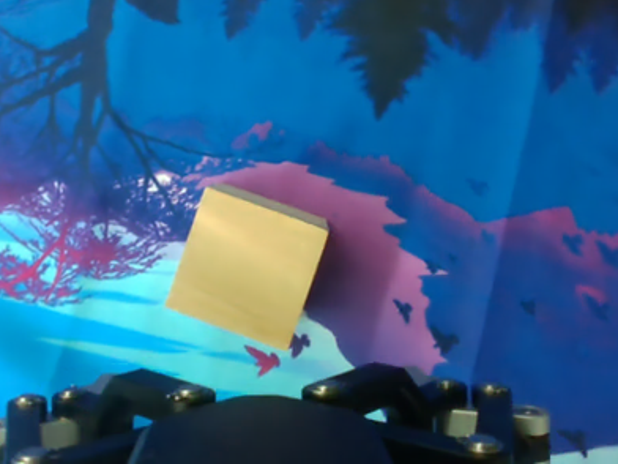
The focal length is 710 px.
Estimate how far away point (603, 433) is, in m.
0.369
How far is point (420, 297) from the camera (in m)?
0.374
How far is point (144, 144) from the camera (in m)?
0.382
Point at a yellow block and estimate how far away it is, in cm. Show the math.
Location: (257, 240)
Opposite edges: (187, 244), (309, 286)
Span in pixels = sqrt((309 - 187)**2 + (286 - 244)**2) = 129 px
Actual span ~ 5.8 cm
Distance from the camera = focal length * actual span / span in pixels = 710 * 5.8 / 129 = 31.9 cm
